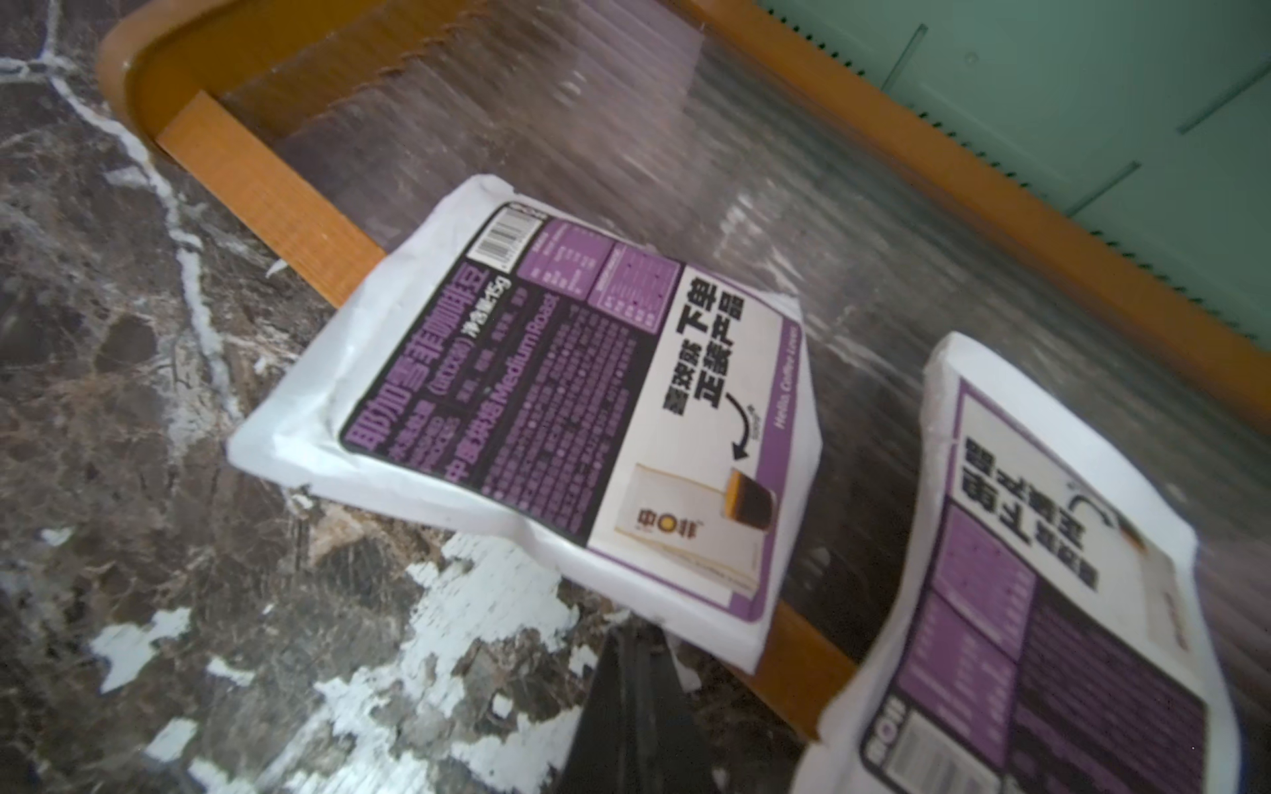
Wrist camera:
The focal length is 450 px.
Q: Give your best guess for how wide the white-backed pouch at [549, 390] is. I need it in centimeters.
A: It's about 7.7 centimeters across.
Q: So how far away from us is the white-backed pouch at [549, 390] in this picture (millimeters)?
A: It's 102 millimeters away.
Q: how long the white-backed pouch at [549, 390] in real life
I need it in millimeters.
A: Somewhere around 117 millimeters.
